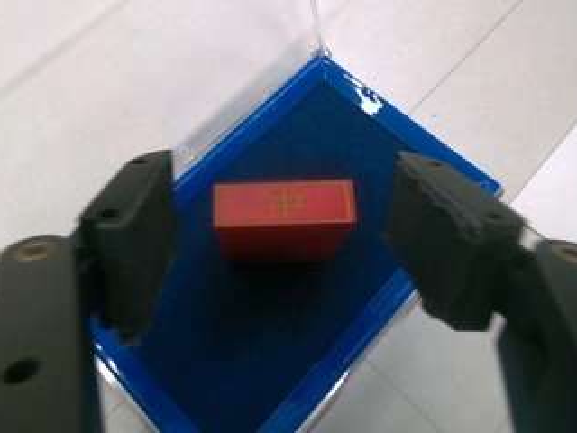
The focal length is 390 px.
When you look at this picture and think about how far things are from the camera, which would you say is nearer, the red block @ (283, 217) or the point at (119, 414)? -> the red block @ (283, 217)
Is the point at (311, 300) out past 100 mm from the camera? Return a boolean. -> True
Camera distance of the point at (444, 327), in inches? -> Its depth is about 5.5 in.
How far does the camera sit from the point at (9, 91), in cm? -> That's 16.1 cm.
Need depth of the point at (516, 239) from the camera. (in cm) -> Maybe 7.4 cm.
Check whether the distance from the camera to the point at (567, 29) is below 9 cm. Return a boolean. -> False
